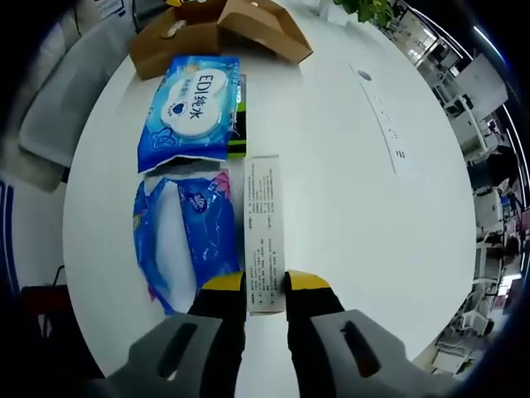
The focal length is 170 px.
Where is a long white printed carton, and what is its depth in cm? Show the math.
Position in the image: (263, 224)
Edges: (245, 235), (283, 234)
Apparent size = √((283 − 245)² + (235 − 234)²) = 38 px
True size ≈ 2.7 cm
Depth = focal length × true size ÷ apparent size = 170 × 2.7 ÷ 38 = 12.1 cm
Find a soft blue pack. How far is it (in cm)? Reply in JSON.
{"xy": [179, 241], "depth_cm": 11.2}
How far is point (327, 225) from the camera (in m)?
0.191
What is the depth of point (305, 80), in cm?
24.7
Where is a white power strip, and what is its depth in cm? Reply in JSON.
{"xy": [383, 124], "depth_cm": 25.1}
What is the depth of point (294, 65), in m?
0.256
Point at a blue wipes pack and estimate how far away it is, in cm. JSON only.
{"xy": [192, 109], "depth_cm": 16.3}
